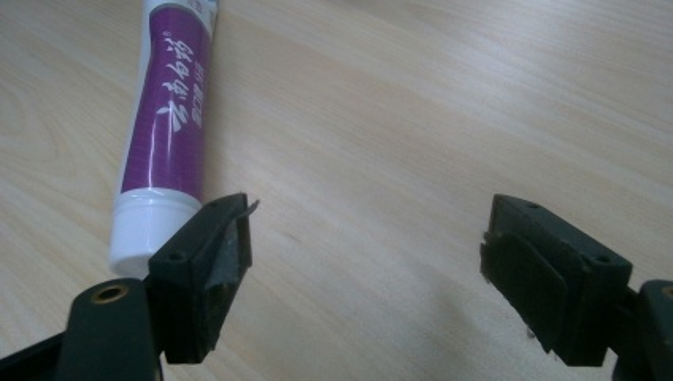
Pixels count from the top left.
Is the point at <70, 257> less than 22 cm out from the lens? Yes.
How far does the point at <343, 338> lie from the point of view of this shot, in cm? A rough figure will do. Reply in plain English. The point at <343, 338> appears at a camera distance of 12 cm.
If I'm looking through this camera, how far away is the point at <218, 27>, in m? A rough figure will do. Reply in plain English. The camera sees the point at <218, 27> at a depth of 0.21 m.
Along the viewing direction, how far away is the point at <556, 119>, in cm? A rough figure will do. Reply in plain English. The camera sees the point at <556, 119> at a depth of 16 cm.
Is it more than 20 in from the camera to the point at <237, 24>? No.
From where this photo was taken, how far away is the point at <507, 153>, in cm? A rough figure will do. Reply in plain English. Looking through the camera, the point at <507, 153> is about 16 cm away.
